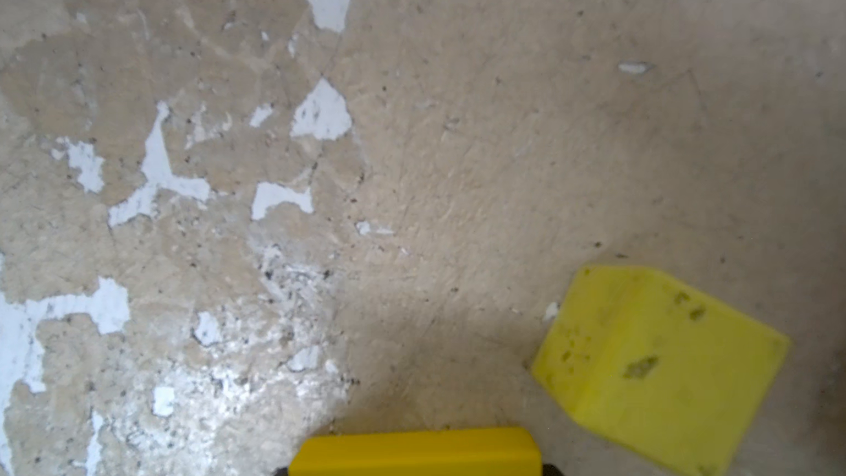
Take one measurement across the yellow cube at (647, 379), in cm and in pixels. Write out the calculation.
Actual size ≈ 3.0 cm
Opposite edges: (616, 442), (693, 289)
Apparent size = √((693 − 616)² + (442 − 289)²) = 171 px
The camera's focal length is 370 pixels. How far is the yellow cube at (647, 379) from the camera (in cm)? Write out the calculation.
Depth = focal length × actual size / apparent size = 370 × 3.0 / 171 = 6.5 cm
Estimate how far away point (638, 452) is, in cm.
7.0
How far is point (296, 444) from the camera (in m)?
0.10
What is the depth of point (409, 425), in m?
0.10
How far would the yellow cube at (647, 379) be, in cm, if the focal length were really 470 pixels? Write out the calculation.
Depth = focal length × actual size / apparent size = 470 × 3.0 / 171 = 8.2 cm
